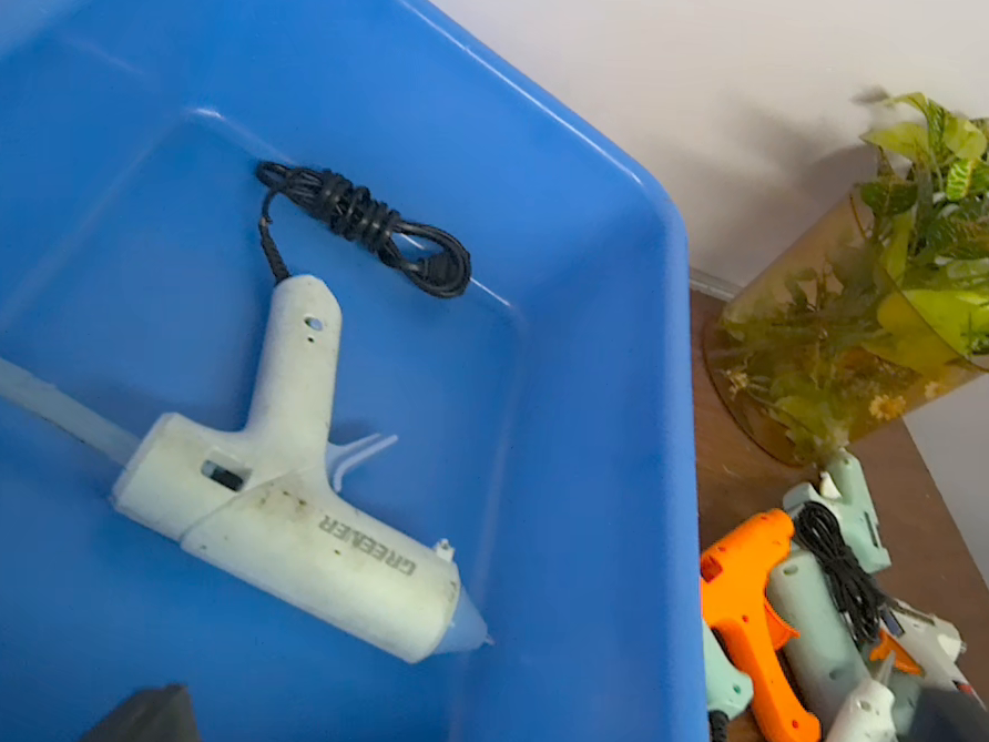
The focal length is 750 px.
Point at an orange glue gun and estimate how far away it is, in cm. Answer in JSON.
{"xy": [737, 563], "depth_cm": 45.0}
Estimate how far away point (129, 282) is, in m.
0.348
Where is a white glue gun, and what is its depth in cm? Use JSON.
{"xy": [235, 494], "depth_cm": 28.1}
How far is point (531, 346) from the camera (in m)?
0.470
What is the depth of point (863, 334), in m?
0.543
